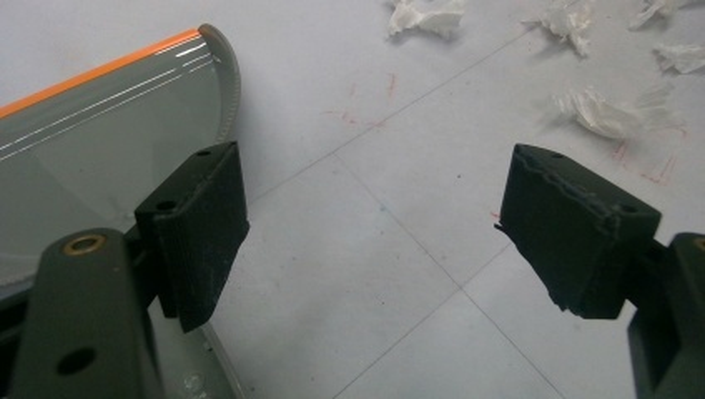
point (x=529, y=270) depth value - 0.159 m
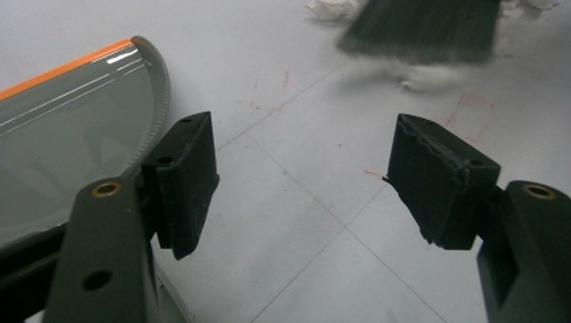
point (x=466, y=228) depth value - 0.080 m
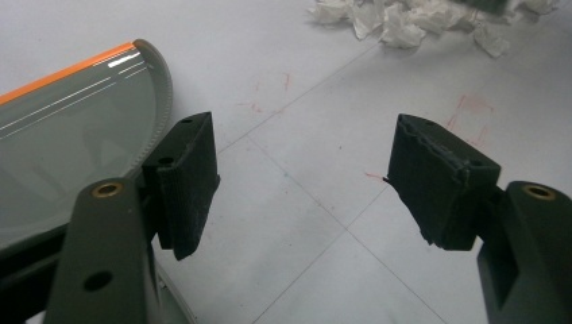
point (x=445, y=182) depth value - 0.080 m
